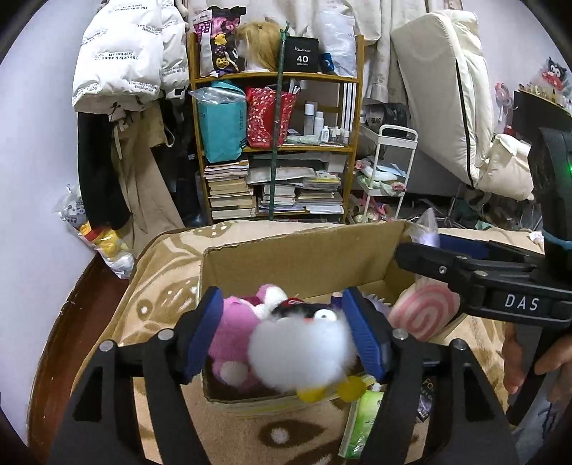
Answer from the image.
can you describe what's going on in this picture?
a black gripper with blue pads is reaching toward an open box of stuffed toys in a cluttered room. a hand is visible on the right, and the box sits on a tan patterned cloth. behind it there's a packed shelf, hanging clothes and some white padded furniture.
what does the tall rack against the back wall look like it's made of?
its frame looks like it's made of wood.
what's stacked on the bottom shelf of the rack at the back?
books and papers
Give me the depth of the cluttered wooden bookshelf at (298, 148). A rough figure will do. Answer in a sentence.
The cluttered wooden bookshelf at (298, 148) is at a depth of 89 centimetres.
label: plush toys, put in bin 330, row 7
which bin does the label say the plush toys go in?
bin 330
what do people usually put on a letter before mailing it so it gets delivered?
a postage stamp
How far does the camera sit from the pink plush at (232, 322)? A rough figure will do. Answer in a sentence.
The pink plush at (232, 322) lies at roughly 12 centimetres from the camera.
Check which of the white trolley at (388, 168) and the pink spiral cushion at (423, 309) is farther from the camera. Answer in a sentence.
Of the white trolley at (388, 168) and the pink spiral cushion at (423, 309), the one sitting further away is the white trolley.
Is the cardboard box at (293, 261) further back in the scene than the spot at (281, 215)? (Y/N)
N
